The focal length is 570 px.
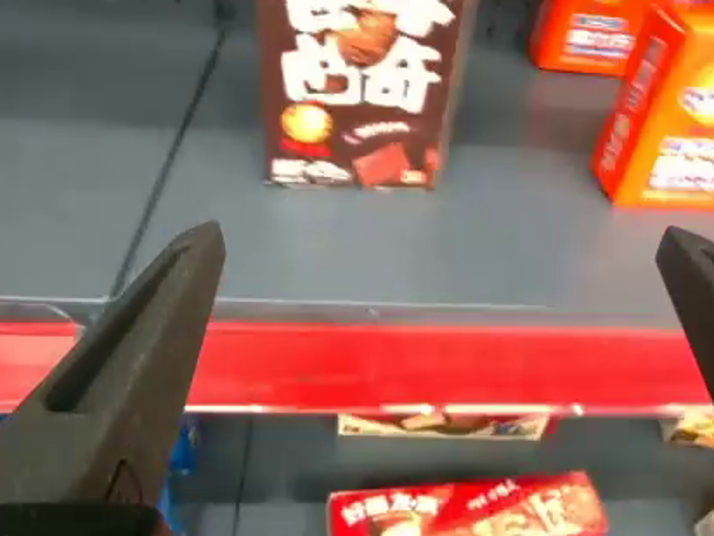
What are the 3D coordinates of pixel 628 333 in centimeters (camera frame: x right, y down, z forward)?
(12.4, 3.0, 24.7)

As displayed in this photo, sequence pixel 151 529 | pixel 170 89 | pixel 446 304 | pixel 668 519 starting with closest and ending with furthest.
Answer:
pixel 151 529
pixel 446 304
pixel 170 89
pixel 668 519

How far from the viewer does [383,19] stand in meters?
0.262

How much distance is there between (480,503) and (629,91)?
14.97 inches

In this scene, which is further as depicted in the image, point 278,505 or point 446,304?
point 278,505

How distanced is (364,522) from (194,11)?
451 millimetres

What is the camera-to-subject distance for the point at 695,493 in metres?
0.638

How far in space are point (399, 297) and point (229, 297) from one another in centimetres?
7.3

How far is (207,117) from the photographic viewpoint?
35.7cm

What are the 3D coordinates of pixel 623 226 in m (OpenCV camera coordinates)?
(0.147, -0.023, 0.299)

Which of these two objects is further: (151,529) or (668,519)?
(668,519)

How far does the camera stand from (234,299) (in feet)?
0.807

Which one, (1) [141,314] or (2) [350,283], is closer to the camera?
(1) [141,314]

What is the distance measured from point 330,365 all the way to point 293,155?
11.5 cm

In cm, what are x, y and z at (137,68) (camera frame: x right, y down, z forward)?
(-15.0, -13.7, 39.8)

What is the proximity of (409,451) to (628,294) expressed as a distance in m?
0.454

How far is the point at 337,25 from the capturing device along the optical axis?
26.2cm

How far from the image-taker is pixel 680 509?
2.055 feet

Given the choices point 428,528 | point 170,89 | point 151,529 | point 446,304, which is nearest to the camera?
point 151,529

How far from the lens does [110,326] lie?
9.1cm

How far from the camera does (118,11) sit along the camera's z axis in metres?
0.456

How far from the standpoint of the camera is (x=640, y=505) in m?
0.628

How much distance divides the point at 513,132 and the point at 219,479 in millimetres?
492
